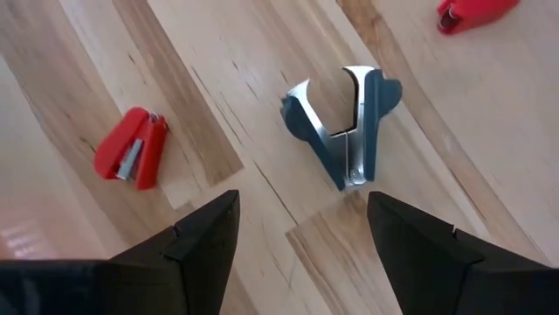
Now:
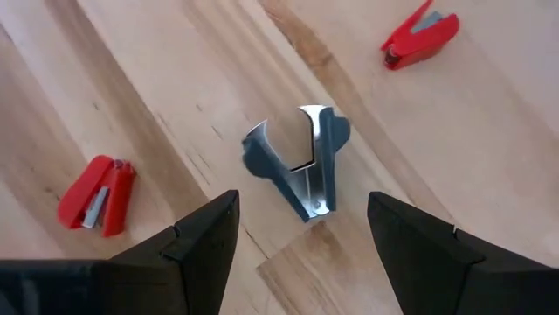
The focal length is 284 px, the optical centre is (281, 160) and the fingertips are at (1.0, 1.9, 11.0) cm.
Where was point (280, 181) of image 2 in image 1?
[318, 145]
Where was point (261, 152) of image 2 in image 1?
[301, 113]
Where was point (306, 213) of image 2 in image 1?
[342, 181]
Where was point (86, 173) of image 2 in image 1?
[120, 125]
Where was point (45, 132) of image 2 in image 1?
[82, 83]
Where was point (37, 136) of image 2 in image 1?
[73, 87]
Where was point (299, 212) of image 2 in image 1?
[334, 179]
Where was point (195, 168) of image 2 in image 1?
[227, 125]
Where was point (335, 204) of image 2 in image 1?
[374, 174]
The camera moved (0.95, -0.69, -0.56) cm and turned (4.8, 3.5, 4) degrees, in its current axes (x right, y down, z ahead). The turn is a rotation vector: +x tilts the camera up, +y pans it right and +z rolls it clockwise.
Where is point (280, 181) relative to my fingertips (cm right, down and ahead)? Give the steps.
Match in image 1: (318, 145)
Lens distortion: small
With the camera's turn undone = (318, 145) rotated by (-4.8, -3.5, -4) degrees = (300, 167)
Parallax in x = 300 - 280 = 20 px
Pixels from centre = 300 - 281 = 19 px
Depth = (focal length * move right - pixels from centre * move ahead) / parallax = (284 * 0.95 - 19 * (-0.56)) / 20 = (269.8 - (-10.64)) / 20 = 280.44 / 20 = 14.0 cm
Right of the camera = (x - centre x) * depth / focal length = (280 - 281) * 14.0 / 284 = 0.0 cm
Down from the camera = (y - centre y) * depth / focal length = (181 - 160) * 14.0 / 284 = 1.0 cm
Offset = (right, down, depth) - fingertips = (0.0, 1.0, 14.0) - (1.0, 1.9, 11.0) = (-1.0, -0.9, 3.0) cm
Between the fingers? no
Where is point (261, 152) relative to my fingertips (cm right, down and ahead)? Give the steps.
Match in image 1: (301, 113)
Lens distortion: small
With the camera's turn undone = (301, 113) rotated by (-4.8, -3.5, -4) degrees = (281, 137)
Parallax in x = 281 - 261 = 20 px
Pixels from centre = 281 - 281 = 0 px
Depth = (focal length * move right - pixels from centre * move ahead) / parallax = (284 * 0.95 - 0 * (-0.56)) / 20 = (269.8 - 0) / 20 = 269.8 / 20 = 13.5 cm
Right of the camera = (x - centre x) * depth / focal length = (261 - 281) * 13.5 / 284 = -1.0 cm
Down from the camera = (y - centre y) * depth / focal length = (152 - 160) * 13.5 / 284 = -0.4 cm
Offset = (right, down, depth) - fingertips = (-1.0, -0.4, 13.5) - (1.0, 1.9, 11.0) = (-2.0, -2.3, 2.5) cm
Between the fingers? no
